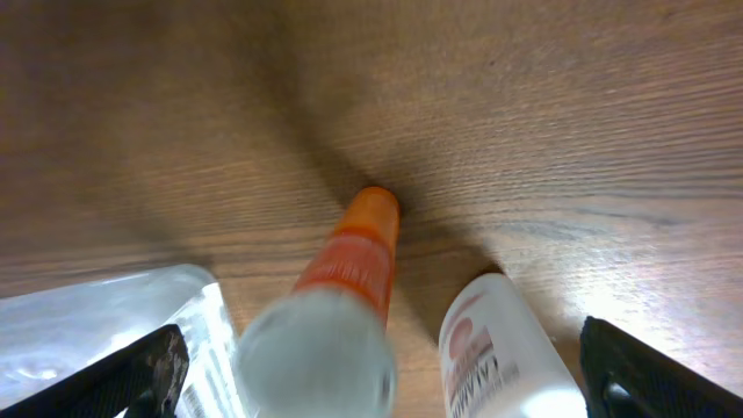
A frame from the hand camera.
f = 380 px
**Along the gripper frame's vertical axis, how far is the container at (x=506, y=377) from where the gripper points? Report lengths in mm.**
Down: 39 millimeters

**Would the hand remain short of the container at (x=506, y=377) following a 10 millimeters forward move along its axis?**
Yes

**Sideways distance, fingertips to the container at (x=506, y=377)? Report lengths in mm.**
Right: 49 millimeters

